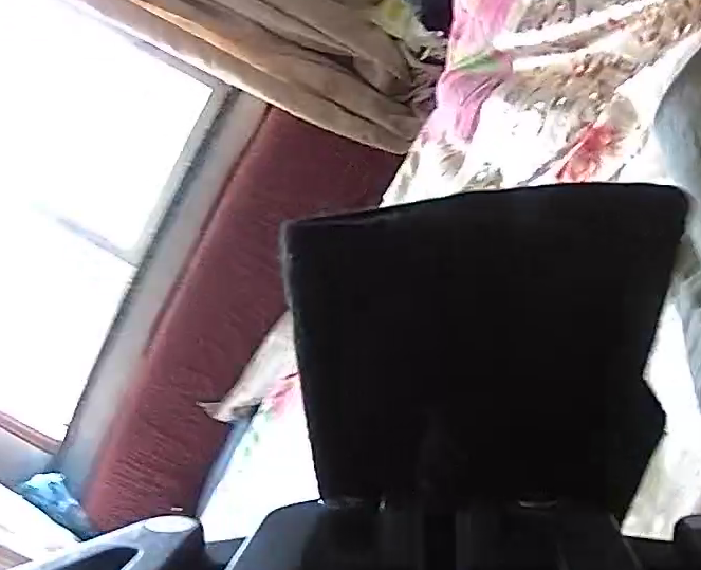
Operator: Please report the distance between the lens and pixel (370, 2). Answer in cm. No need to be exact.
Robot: Around 233 centimeters.
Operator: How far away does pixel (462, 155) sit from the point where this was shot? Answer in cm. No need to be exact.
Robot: About 92 centimeters from the camera.
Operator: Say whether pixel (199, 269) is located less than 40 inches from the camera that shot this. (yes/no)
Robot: No
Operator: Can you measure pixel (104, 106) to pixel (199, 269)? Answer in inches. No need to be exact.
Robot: About 27 inches.
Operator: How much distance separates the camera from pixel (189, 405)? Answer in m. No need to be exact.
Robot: About 2.51 meters.
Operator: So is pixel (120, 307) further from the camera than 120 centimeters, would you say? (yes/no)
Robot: Yes
